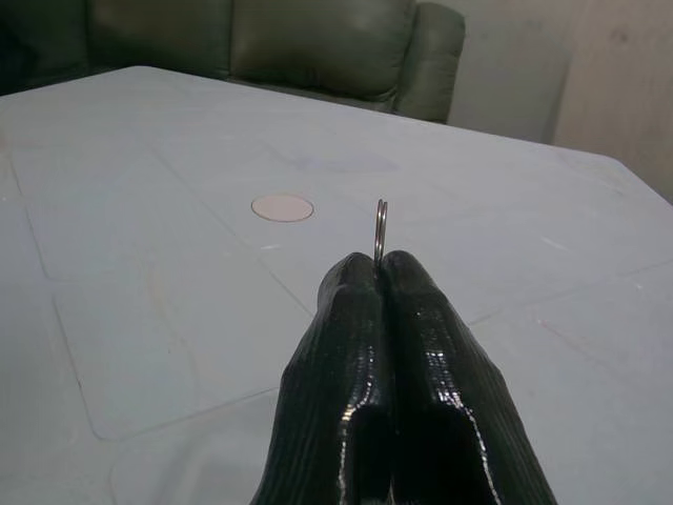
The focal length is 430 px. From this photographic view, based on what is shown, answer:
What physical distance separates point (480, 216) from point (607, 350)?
15.0 centimetres

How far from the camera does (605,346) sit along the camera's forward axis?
0.721 ft

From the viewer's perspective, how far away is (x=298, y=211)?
309 millimetres

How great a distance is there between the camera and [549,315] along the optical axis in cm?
23.8

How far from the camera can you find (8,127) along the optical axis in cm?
38.6

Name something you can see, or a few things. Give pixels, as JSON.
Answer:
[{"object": "thin metal ring", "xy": [381, 227]}]

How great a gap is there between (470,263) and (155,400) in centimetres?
20.1

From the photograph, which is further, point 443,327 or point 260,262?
point 260,262

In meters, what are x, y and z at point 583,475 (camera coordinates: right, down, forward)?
(0.091, 0.085, 0.155)

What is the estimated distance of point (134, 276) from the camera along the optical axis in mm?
221

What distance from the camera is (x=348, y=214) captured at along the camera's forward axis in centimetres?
31.5

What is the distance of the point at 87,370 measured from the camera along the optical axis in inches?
6.50

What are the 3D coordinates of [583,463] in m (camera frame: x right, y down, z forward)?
(0.094, 0.083, 0.159)

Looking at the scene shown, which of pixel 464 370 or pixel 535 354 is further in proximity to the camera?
pixel 535 354

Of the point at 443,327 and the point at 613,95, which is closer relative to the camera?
the point at 443,327

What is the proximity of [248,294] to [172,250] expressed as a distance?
0.196 feet

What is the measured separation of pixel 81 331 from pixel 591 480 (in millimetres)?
211

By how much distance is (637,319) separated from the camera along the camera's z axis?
24.5cm
